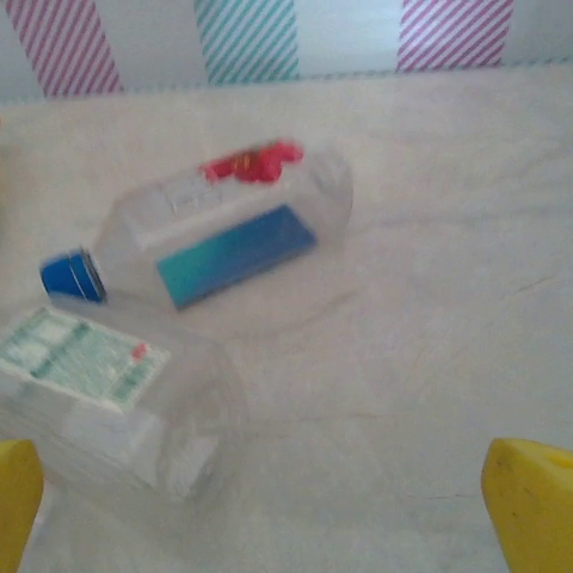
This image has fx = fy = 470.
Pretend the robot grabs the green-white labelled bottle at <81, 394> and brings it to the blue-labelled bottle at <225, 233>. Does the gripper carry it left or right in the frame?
right
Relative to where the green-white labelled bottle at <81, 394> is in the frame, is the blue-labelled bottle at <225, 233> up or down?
up
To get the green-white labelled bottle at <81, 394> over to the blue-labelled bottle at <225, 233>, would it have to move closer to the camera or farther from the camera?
farther
